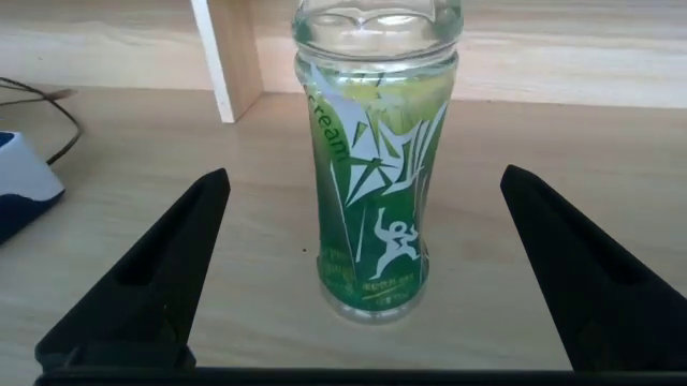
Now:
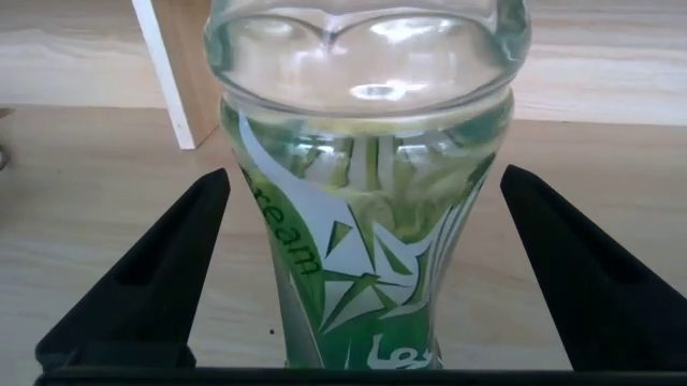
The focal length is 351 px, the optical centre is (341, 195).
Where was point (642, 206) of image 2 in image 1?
[611, 171]
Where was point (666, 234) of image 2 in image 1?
[626, 192]
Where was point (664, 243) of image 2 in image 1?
[624, 199]
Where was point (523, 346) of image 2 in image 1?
[495, 265]
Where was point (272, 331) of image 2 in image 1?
[304, 250]
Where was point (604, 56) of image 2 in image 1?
[591, 44]
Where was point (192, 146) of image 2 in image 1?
[232, 120]
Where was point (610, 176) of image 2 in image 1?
[589, 148]
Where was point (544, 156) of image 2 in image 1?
[534, 131]
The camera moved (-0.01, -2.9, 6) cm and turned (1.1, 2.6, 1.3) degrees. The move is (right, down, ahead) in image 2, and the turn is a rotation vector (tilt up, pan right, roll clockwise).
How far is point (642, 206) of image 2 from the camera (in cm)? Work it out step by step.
Match in image 1: (611, 171)
Lens distortion: small
With the camera's turn undone = (611, 171) rotated by (-1.1, -2.6, -1.3) degrees = (586, 173)
Shift in x = 586 - 642 = -56 px
Pixels from centre = 586 - 341 = 245 px
Depth = (focal length * move right - pixels from centre * move ahead) / shift = (351 * (-0.01) - 245 * 6) / (-56) = (-3.51 - 1470) / (-56) = -1473.51 / (-56) = 26.3 cm
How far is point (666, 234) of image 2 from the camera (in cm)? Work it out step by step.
Match in image 1: (626, 192)
Lens distortion: small
With the camera's turn undone = (626, 192) rotated by (-1.1, -2.6, -1.3) degrees = (600, 193)
Shift in x = 600 - 666 = -66 px
Pixels from centre = 600 - 341 = 259 px
Depth = (focal length * move right - pixels from centre * move ahead) / shift = (351 * (-0.01) - 259 * 6) / (-66) = (-3.51 - 1554) / (-66) = -1557.51 / (-66) = 23.6 cm
